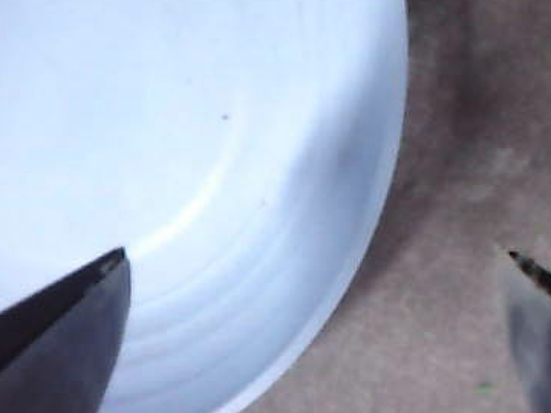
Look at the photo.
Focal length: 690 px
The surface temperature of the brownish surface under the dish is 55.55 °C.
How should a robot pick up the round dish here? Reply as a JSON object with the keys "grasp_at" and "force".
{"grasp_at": "rim", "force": "gentle"}
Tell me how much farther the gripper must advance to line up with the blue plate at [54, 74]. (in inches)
The blue plate at [54, 74]: 2.4 inches.
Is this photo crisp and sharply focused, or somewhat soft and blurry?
It is somewhat soft and blurry.
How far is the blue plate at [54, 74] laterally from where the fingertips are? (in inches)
2.8 inches left, more or less.
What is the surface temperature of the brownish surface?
55.55 °C
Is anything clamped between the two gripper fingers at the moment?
No, the fingers are apart and nothing is clamped between them.
